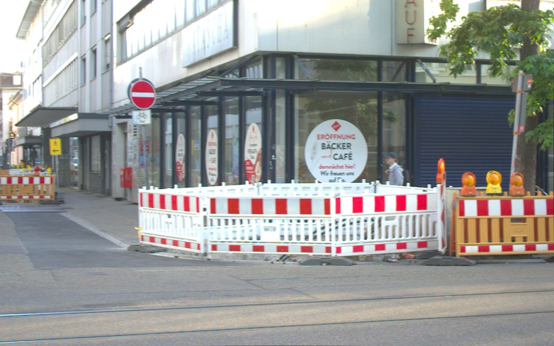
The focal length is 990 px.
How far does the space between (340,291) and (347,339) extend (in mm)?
3153

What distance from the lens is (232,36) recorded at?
21907 mm

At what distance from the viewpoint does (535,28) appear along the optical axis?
16.5 meters

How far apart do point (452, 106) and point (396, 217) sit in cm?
660

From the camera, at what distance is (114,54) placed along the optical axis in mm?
42180

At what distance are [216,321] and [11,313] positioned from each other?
2.18 meters

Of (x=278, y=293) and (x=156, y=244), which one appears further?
(x=156, y=244)

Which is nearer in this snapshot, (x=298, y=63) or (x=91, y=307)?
(x=91, y=307)

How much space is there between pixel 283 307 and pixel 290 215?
528cm

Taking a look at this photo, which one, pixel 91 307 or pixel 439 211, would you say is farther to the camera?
pixel 439 211

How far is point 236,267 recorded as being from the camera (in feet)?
49.1

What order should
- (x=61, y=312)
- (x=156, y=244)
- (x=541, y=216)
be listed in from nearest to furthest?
(x=61, y=312) → (x=541, y=216) → (x=156, y=244)

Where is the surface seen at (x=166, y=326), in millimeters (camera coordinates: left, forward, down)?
(1023, 9271, 1462)

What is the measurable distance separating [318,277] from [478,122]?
31.6 ft

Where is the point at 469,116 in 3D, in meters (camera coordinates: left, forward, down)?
(-4.25, 21.61, -1.16)

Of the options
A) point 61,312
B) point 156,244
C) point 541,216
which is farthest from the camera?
point 156,244

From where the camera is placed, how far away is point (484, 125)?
71.4 ft

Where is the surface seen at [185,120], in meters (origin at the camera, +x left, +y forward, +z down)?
(2.67, 29.54, -1.47)

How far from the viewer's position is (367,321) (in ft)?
31.0

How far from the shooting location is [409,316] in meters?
9.69

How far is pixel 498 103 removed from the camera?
21.8 m

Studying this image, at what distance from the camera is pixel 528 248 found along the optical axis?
50.4ft

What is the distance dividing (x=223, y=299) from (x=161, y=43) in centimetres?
2056
